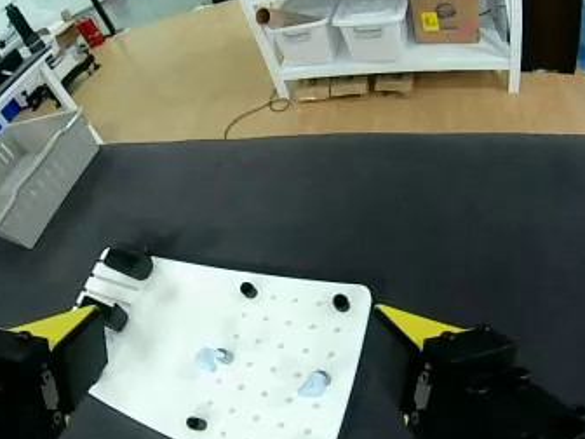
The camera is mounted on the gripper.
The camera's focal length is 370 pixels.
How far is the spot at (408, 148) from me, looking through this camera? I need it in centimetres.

36.0 centimetres, roughly.

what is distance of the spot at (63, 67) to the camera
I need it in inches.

118.0 inches or so.

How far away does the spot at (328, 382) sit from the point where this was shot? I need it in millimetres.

Somewhere near 243 millimetres.

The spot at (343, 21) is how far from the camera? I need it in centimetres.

The camera is 134.8 centimetres from the spot at (343, 21).

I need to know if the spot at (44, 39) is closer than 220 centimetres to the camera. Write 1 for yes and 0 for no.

0

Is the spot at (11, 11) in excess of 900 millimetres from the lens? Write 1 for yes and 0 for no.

1

